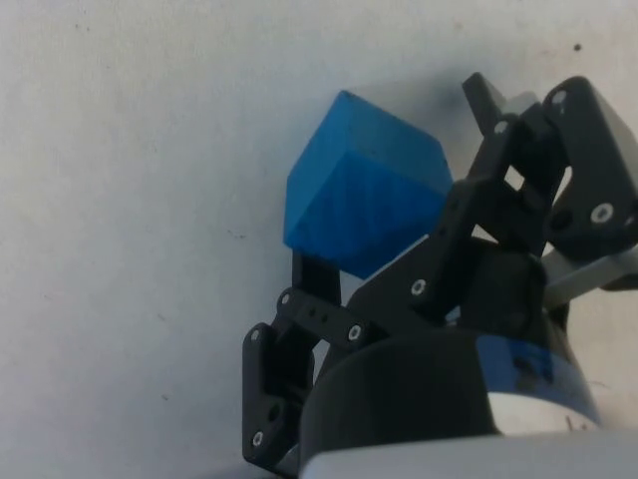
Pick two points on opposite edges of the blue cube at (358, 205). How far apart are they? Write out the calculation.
Actual span ~ 6.5 cm
Endpoints: (329, 261), (404, 121)
Apparent span = sqrt((404 - 329)**2 + (261 - 121)**2) = 159 px
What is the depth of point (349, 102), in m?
0.233
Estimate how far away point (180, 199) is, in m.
0.279
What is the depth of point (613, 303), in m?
0.319
